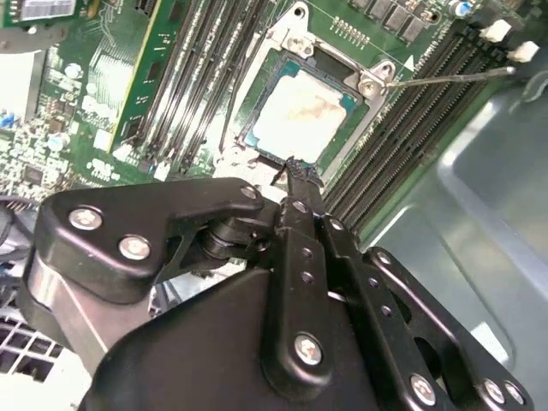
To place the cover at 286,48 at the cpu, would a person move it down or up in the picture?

down

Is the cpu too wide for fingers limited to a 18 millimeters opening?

yes

